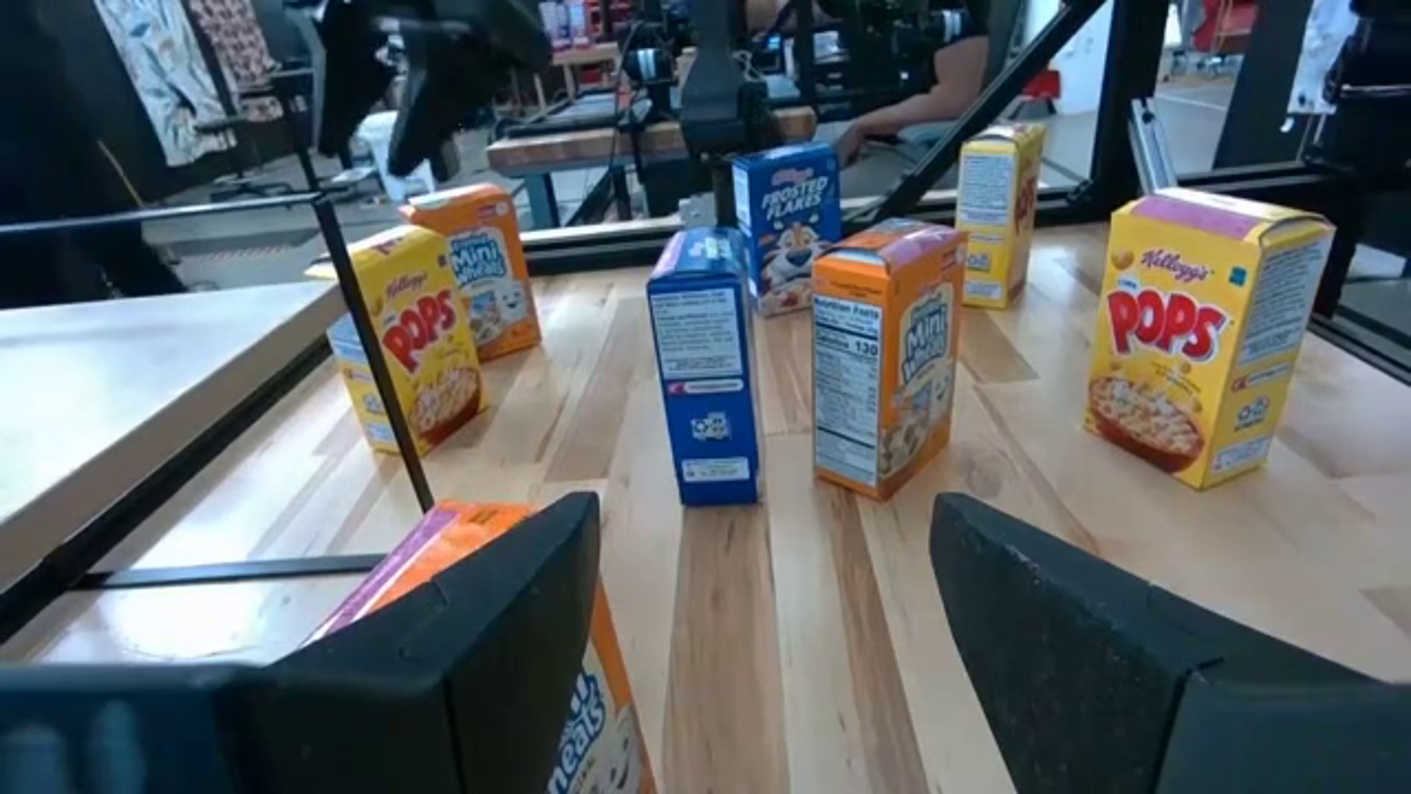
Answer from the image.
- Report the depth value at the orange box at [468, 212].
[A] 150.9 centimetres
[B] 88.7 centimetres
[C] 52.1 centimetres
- [C]
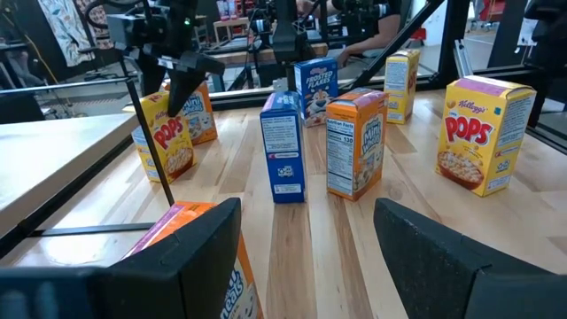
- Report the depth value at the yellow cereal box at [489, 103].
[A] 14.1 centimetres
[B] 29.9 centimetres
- [B]
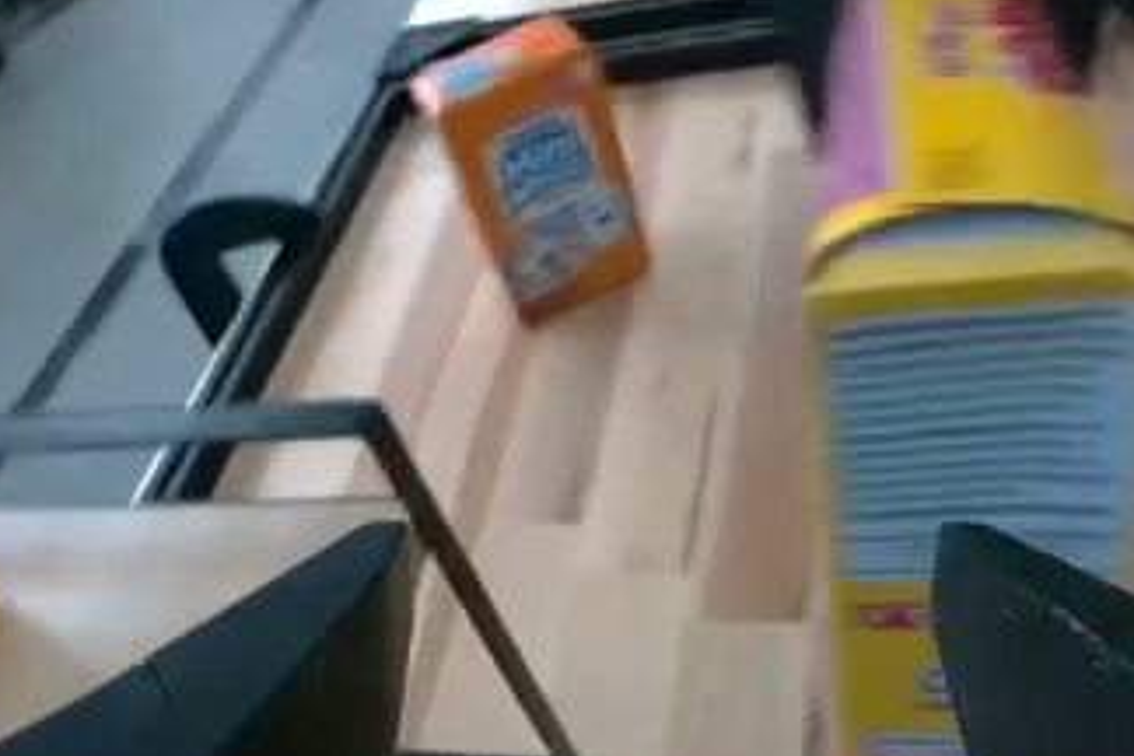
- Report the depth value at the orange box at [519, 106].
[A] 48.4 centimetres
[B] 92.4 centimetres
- [A]
